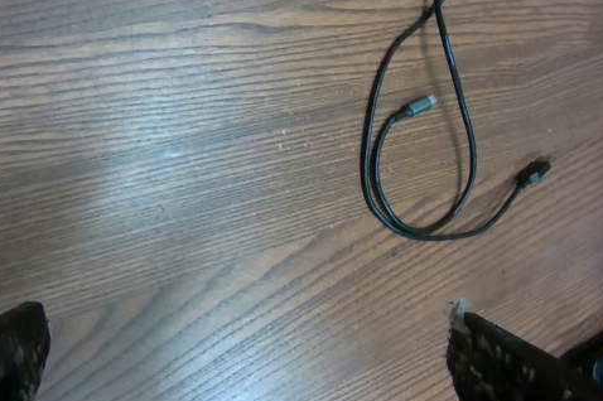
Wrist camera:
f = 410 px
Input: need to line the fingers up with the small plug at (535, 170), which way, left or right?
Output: Right
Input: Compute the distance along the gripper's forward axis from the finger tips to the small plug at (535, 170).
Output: Approx. 0.276 m
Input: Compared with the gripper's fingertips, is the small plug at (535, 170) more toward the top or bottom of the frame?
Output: Top
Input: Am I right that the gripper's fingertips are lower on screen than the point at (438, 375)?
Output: No
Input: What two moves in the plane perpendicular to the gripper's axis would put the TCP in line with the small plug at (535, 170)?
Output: 0.262 m to the right, 0.084 m down
